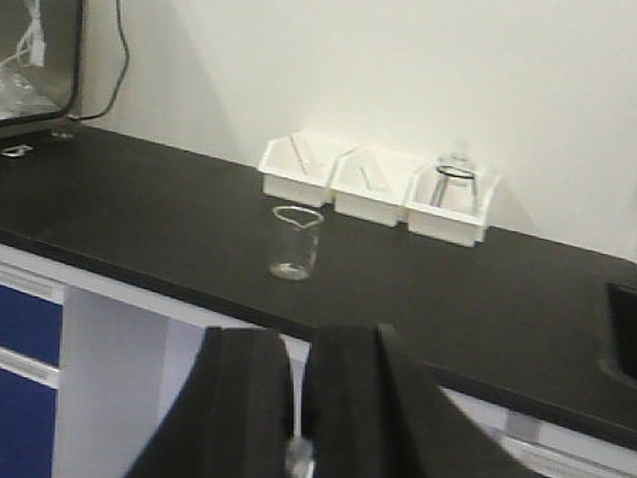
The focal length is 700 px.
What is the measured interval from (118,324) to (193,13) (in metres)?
0.782

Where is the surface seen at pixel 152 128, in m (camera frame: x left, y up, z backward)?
(0.415, 0.276, -1.722)

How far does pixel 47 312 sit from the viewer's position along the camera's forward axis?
3.481ft

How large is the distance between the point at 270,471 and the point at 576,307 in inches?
45.03

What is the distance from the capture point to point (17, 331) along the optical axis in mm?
1088

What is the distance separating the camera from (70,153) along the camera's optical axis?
4.873ft

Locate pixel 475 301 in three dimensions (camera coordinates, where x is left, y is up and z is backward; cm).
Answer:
(-24.1, -9.5, -108.7)

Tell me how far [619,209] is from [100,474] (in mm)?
1128

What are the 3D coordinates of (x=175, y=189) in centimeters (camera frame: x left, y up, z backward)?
(28.4, 9.8, -137.1)

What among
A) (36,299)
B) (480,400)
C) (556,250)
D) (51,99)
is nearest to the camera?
(480,400)

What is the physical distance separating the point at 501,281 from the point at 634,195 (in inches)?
17.10

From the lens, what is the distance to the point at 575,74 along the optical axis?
4.582ft

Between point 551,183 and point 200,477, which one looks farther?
point 551,183

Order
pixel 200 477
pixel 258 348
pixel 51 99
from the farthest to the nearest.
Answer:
pixel 51 99
pixel 258 348
pixel 200 477

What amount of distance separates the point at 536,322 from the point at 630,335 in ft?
0.996

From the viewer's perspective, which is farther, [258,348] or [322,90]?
[322,90]

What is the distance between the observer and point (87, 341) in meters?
1.132

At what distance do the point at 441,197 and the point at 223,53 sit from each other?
630mm

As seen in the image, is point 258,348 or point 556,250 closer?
point 258,348

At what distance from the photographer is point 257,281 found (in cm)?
100.7

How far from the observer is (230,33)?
1589 millimetres

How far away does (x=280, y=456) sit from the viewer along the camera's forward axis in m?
0.086

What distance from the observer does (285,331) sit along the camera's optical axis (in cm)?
90.8
